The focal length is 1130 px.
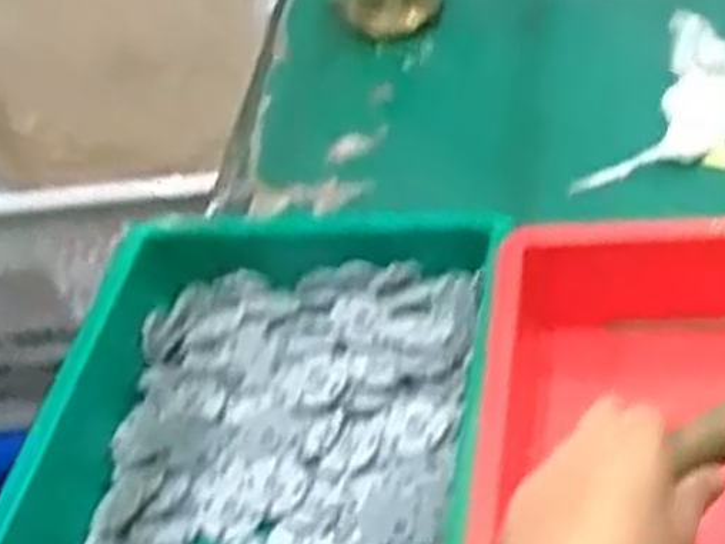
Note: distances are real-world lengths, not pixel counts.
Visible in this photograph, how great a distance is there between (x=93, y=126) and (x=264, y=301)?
2.492 feet

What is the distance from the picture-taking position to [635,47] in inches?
42.01

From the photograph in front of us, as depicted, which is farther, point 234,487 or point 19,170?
point 19,170

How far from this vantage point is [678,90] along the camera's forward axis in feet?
3.17

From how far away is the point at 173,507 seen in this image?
727 mm

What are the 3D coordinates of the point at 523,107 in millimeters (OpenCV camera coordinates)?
(151, -152, 1051)

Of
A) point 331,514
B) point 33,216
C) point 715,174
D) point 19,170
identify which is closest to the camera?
point 331,514

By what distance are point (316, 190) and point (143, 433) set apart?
0.30m

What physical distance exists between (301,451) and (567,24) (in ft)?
1.92

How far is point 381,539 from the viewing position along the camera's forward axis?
665 mm

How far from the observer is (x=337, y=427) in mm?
728

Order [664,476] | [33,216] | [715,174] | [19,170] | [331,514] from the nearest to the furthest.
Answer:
1. [664,476]
2. [331,514]
3. [715,174]
4. [33,216]
5. [19,170]

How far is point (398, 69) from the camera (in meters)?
1.12

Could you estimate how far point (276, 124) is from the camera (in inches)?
41.52

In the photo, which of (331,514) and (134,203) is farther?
(134,203)

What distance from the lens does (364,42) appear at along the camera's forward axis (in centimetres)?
114.8

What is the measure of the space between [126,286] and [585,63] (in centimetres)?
49.7

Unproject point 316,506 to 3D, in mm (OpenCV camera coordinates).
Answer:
(-26, 144, 710)

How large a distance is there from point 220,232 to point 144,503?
25.5 cm

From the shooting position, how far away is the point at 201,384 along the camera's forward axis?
774 mm

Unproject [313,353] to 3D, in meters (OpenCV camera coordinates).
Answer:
(-0.029, 0.053, 0.755)

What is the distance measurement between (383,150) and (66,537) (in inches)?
17.81
